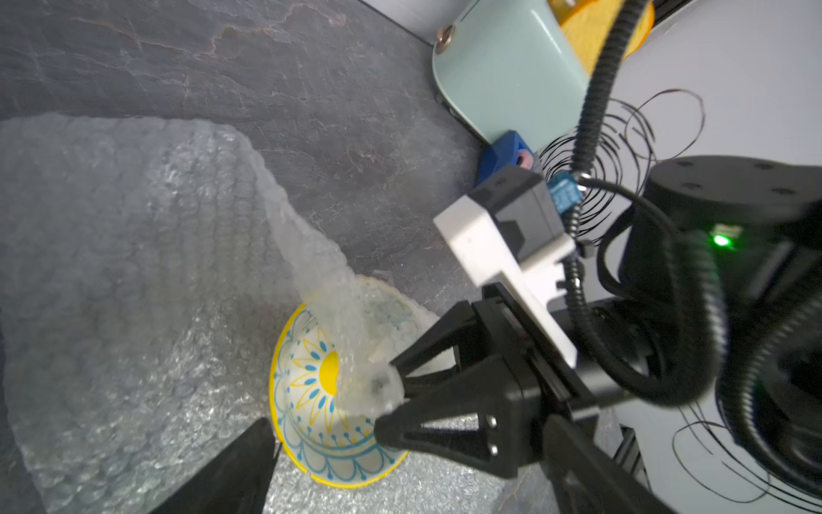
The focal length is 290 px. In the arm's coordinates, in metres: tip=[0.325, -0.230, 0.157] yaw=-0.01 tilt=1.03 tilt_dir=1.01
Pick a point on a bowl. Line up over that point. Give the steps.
Bowl: at (311, 413)
Where the gripper would land: (285, 399)
Offset right in the image ≈ 0.019 m
Offset up in the image ≈ -0.010 m
Image right, in the arm's axes = (cos(yaw), sin(yaw)) = (cos(-0.01), sin(-0.01)) = (1.000, -0.010)
Image up, in the arm's axes = (-sin(yaw), cos(yaw)) = (0.010, 1.000)
Move = offset right * image right + offset up * image up = 0.019 * (1.000, -0.010) + (-0.010) * (0.010, 1.000) = (0.019, -0.010) m
New position = tip + move = (0.325, -0.230) + (0.019, -0.010) = (0.344, -0.240) m
Distance to move = sqrt(0.019^2 + (-0.010)^2) = 0.021 m
Lined up before moving (within 0.02 m)? 0.021 >= 0.02, so no
